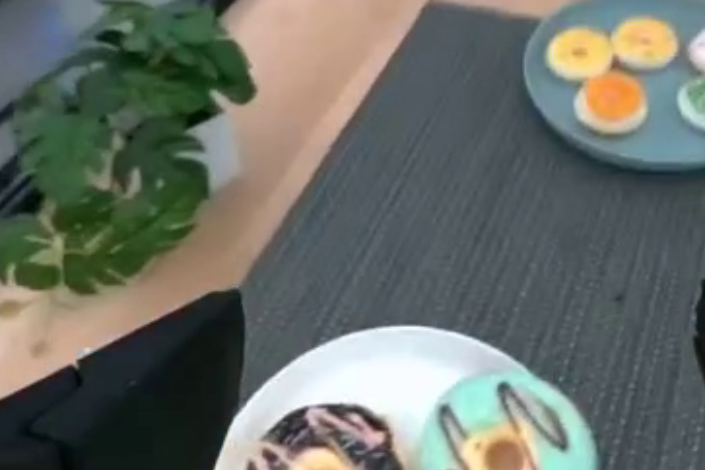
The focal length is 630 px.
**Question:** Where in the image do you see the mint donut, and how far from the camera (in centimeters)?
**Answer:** column 498, row 455, 29.1 cm

